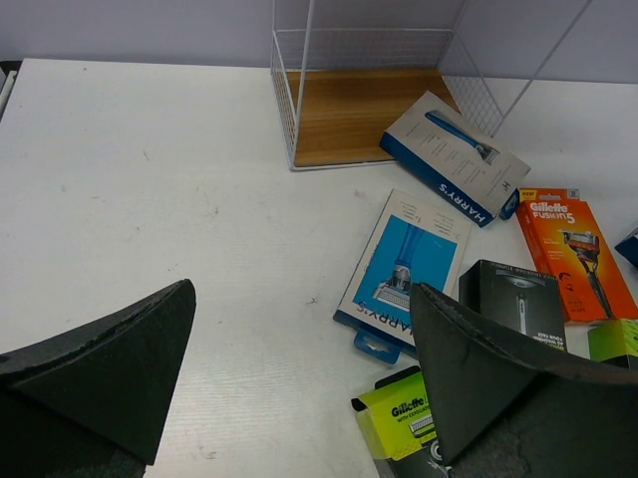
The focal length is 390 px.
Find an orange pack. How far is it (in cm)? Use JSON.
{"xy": [568, 246], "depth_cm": 51.4}
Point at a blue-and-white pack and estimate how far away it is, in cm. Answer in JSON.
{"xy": [417, 241], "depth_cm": 47.7}
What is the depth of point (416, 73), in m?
0.665
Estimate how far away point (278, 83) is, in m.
0.597
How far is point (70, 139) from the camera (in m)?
0.523
